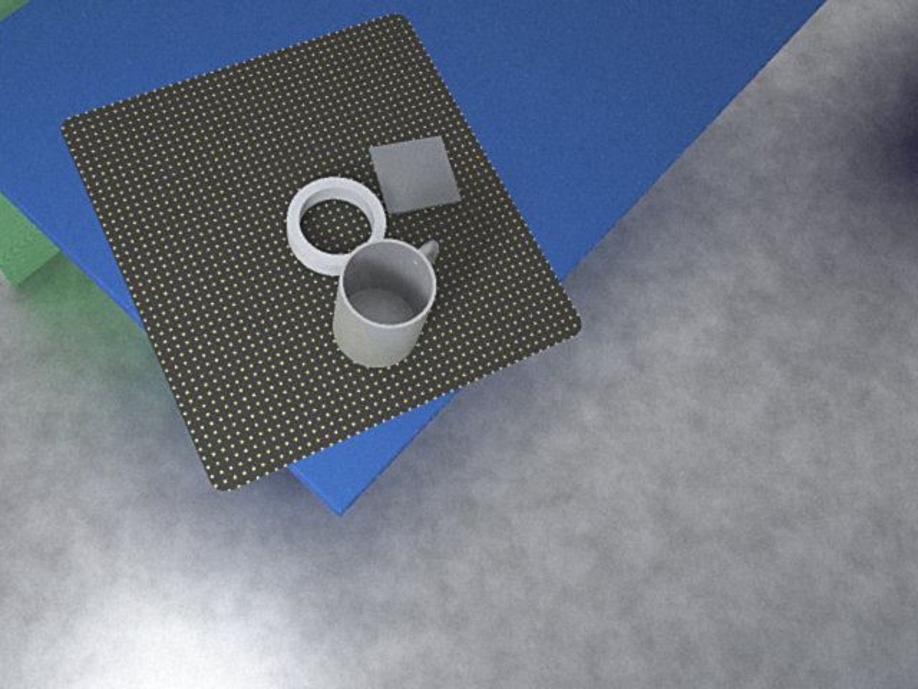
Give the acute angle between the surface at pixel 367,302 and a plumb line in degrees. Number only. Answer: 90
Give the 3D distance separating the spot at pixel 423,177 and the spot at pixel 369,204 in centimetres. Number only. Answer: 7.9
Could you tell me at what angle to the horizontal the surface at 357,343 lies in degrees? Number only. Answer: 90
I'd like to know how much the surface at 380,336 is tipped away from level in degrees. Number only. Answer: 90
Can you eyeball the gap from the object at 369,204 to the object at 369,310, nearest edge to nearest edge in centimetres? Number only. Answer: 1.9
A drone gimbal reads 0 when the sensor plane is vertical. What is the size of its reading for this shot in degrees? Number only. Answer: 67
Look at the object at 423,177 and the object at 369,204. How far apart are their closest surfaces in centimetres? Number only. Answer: 0.9
